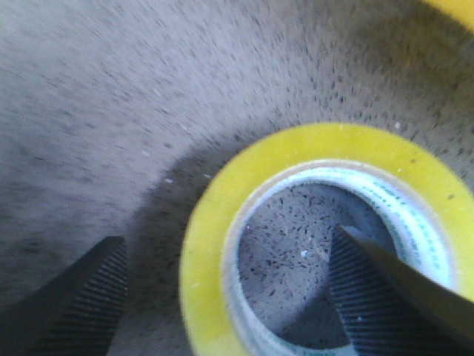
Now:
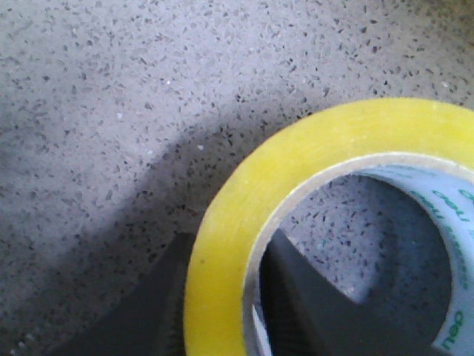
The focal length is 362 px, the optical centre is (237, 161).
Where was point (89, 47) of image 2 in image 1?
[122, 102]
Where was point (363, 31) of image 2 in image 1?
[332, 87]
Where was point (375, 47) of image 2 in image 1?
[341, 99]
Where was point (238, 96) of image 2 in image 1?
[236, 136]
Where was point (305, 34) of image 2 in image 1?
[287, 87]
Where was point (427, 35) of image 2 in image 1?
[383, 86]
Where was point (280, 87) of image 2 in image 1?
[268, 128]
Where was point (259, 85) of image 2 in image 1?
[252, 127]
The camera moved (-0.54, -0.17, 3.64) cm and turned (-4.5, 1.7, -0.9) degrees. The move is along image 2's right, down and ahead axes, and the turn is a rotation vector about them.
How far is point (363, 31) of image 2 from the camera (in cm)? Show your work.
Same point in image 1: (332, 87)
Lens distortion: small
With the camera's turn undone = (332, 87) rotated by (4.5, -1.7, 0.9) degrees = (324, 59)
Parallax in x = 324 − 363 = -39 px
Pixels from centre = 324 − 237 = 87 px
Depth = (focal length × move right − pixels from centre × move ahead) ÷ parallax = (362 × (-0.54) − 87 × 3.64) ÷ (-39) = (-195.48 − 316.68) ÷ (-39) = -512.16 ÷ (-39) = 13.1 cm
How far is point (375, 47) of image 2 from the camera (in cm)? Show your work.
Same point in image 1: (341, 99)
Lens distortion: small
With the camera's turn undone = (341, 99) rotated by (4.5, -1.7, 0.9) degrees = (332, 71)
Parallax in x = 332 − 375 = -43 px
Pixels from centre = 332 − 237 = 95 px
Depth = (focal length × move right − pixels from centre × move ahead) ÷ parallax = (362 × (-0.54) − 95 × 3.64) ÷ (-43) = (-195.48 − 345.8) ÷ (-43) = -541.28 ÷ (-43) = 12.6 cm
